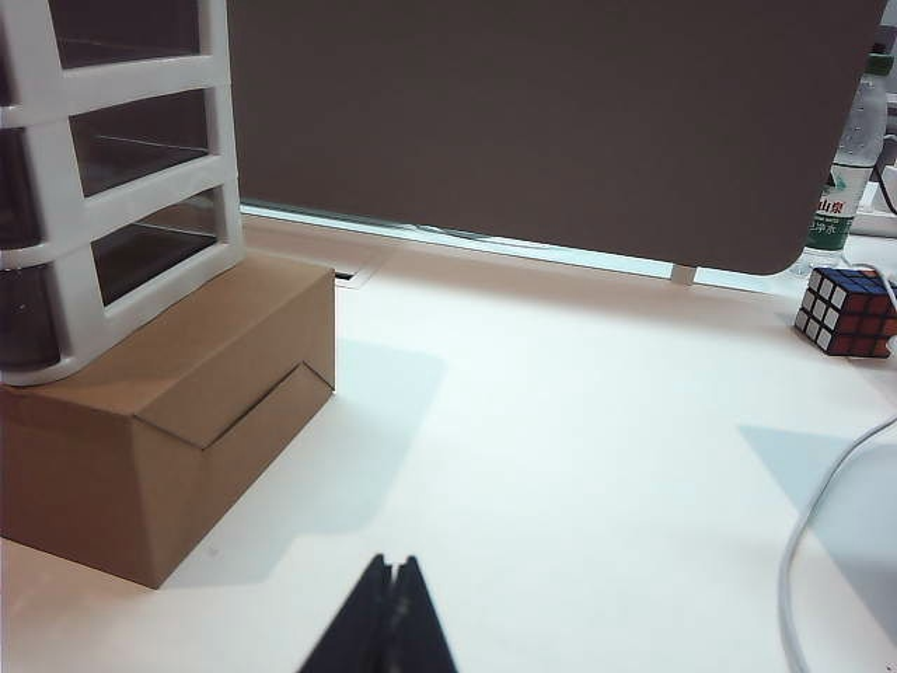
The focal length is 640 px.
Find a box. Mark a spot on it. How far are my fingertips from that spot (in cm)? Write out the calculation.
Where the fingertips would meet: pixel (396, 582), depth ~ 9.6 cm
Box: pixel (170, 421), depth ~ 26.4 cm
Forward = object depth - fingertip depth = 26.4 - 9.6 = 16.8 cm
Right of the fingertips ~ -10.9 cm
Down from the fingertips ~ -0.1 cm
Straight-line distance = sqrt(forward**2 + right**2 + down**2) = sqrt(16.8**2 + (-10.9)**2 + (-0.1)**2) = 20.0 cm
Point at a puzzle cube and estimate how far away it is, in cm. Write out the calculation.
Pixel: (847, 313)
Edges: (844, 356), (847, 269)
Apparent size = sqrt((847 - 844)**2 + (356 - 269)**2) = 87 px
Actual size ~ 7.7 cm
Depth = focal length * actual size / apparent size = 640 * 7.7 / 87 = 56.6 cm
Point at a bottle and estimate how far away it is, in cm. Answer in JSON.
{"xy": [841, 195], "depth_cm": 67.5}
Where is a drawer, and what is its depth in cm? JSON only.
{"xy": [86, 182], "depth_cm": 25.5}
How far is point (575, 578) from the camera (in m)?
0.308
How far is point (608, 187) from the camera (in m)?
0.630
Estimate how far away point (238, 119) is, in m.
0.677
